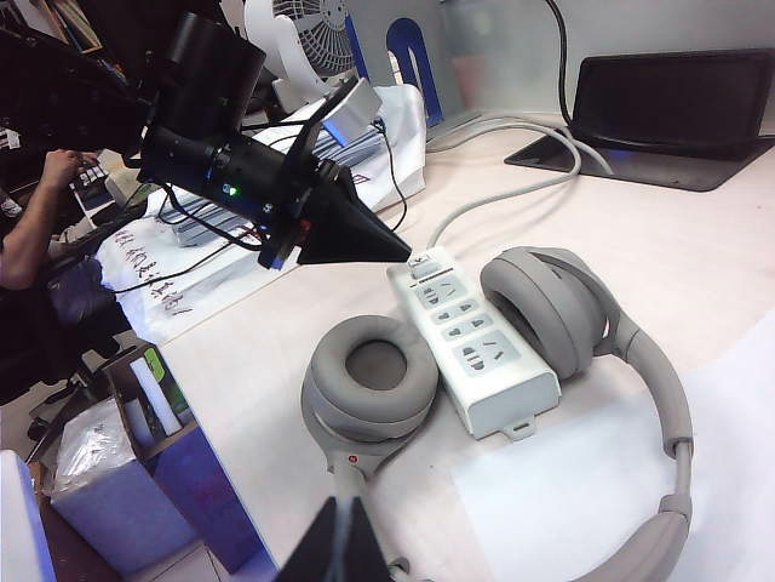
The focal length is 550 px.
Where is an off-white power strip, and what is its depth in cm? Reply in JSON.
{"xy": [499, 382], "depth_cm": 31.2}
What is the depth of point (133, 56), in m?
1.191
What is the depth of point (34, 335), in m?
1.477
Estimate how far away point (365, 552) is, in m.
0.081
